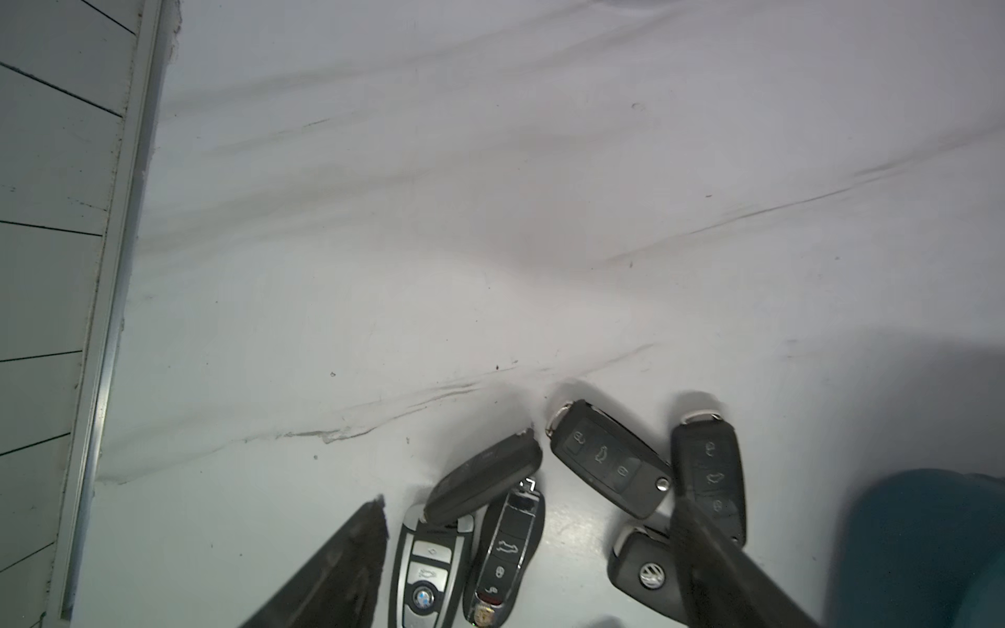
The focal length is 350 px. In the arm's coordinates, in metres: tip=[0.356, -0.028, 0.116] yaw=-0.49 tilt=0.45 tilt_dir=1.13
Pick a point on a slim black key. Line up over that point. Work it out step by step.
Slim black key: pixel (507, 550)
Going straight down, the gripper lands at: (518, 406)
Error right in the picture ≈ -0.006 m
Error up in the picture ≈ -0.065 m
Picture right, in the arm's axes = (cos(yaw), sin(yaw)) = (cos(-0.49), sin(-0.49)) = (0.882, -0.471)
Picture up, in the arm's axes = (-sin(yaw), cos(yaw)) = (0.471, 0.882)
Move = error right · picture right + error up · picture up = -0.006 · (0.882, -0.471) + (-0.065) · (0.471, 0.882) = (-0.036, -0.055) m
Goal = tip + move = (0.356, -0.028) + (-0.036, -0.055) = (0.320, -0.083) m
Length of the move = √((-0.036)² + (-0.055)²) = 0.066 m
Lined up before the move (within 0.02 m)? 0.066 ≥ 0.02, so no
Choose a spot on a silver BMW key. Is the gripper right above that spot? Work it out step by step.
Silver BMW key: pixel (429, 564)
Going straight down, the gripper lands at: (518, 406)
Error right in the picture ≈ -0.047 m
Error up in the picture ≈ -0.075 m
Picture right, in the arm's axes = (cos(yaw), sin(yaw)) = (cos(-0.49), sin(-0.49)) = (0.882, -0.471)
Picture up, in the arm's axes = (-sin(yaw), cos(yaw)) = (0.471, 0.882)
Move = error right · picture right + error up · picture up = -0.047 · (0.882, -0.471) + (-0.075) · (0.471, 0.882) = (-0.077, -0.044) m
Goal = tip + move = (0.356, -0.028) + (-0.077, -0.044) = (0.279, -0.072) m
Length of the move = √((-0.077)² + (-0.044)²) = 0.089 m
Lined up (within 0.02 m)? 0.089 ≥ 0.02, so no
